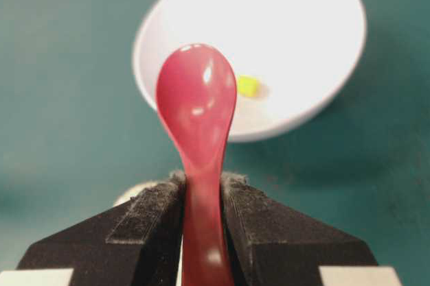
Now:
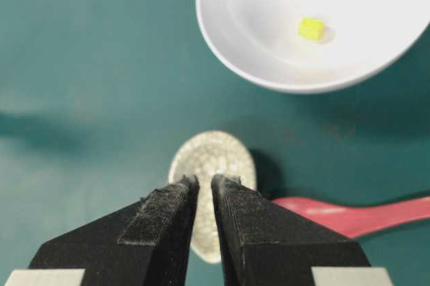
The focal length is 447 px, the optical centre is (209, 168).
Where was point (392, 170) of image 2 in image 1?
[330, 215]
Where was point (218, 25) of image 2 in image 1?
[157, 80]
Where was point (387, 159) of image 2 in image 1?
[324, 205]
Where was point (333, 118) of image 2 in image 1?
[272, 168]
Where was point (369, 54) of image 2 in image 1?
[300, 106]
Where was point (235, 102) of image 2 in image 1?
[178, 156]
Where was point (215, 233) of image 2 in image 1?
out of view
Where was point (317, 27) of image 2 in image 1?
[252, 83]
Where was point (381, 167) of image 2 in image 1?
[319, 213]
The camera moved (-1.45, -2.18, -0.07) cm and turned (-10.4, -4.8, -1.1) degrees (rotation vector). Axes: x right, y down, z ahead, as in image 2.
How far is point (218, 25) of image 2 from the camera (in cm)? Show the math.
In image 1: (157, 80)
Lens distortion: small
With the camera's turn undone = (157, 80) rotated by (10.4, 4.8, 1.1) degrees = (196, -8)
Shift in y = -8 - 25 = -33 px
Pixels from centre = -8 - 168 = -176 px
Depth = (focal length * move down - pixels from centre * move ahead) / shift = (447 * (-2.18) - (-176) * (-0.07)) / (-33) = (-974.46 - 12.32) / (-33) = -986.78 / (-33) = 29.9 cm
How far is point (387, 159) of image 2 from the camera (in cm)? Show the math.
In image 1: (324, 205)
Lens distortion: small
With the camera's turn undone = (324, 205) rotated by (10.4, 4.8, 1.1) degrees = (365, 126)
Shift in y = 126 - 159 = -33 px
Pixels from centre = 126 - 168 = -42 px
Depth = (focal length * move down - pixels from centre * move ahead) / shift = (447 * (-2.18) - (-42) * (-0.07)) / (-33) = (-974.46 - 2.94) / (-33) = -977.4 / (-33) = 29.6 cm
